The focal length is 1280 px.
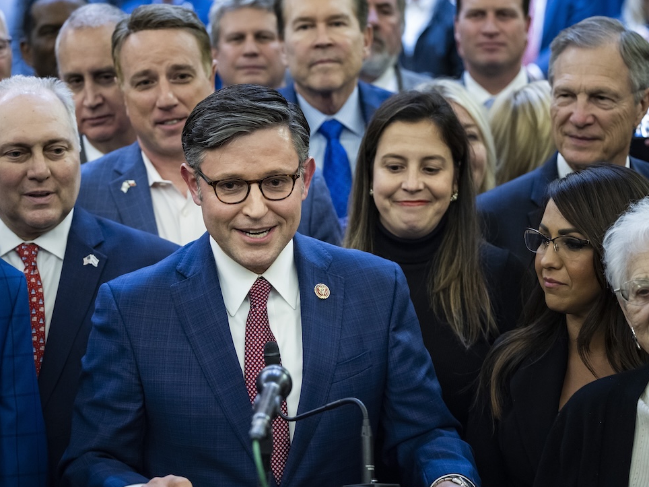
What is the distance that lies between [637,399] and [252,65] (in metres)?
2.68

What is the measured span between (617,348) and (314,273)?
0.88 metres

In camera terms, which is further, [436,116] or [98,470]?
[436,116]

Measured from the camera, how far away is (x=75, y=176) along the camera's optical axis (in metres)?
3.48

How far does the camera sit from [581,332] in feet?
11.0

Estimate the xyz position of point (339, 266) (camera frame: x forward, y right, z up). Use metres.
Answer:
(3.05, 0.04, -0.05)

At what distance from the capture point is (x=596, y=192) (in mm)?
3422

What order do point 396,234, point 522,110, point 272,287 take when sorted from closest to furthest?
point 272,287 → point 396,234 → point 522,110

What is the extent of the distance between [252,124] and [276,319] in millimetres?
458

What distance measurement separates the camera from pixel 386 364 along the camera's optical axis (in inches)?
118

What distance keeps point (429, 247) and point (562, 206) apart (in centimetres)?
44

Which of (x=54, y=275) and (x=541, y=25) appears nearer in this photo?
(x=54, y=275)

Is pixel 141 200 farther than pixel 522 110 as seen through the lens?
No

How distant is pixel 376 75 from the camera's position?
19.3ft

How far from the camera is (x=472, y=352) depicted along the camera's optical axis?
3.52 m

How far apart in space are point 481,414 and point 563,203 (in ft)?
1.97

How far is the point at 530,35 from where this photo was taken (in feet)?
28.4

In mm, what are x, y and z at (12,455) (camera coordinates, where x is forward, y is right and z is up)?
(3027, -746, -506)

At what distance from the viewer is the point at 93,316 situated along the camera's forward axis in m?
2.95

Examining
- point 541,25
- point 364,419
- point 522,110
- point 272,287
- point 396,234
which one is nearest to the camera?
point 364,419

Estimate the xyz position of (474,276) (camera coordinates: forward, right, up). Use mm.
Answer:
(3611, 419, -92)

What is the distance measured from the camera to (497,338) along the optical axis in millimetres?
3509

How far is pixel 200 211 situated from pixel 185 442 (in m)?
1.34
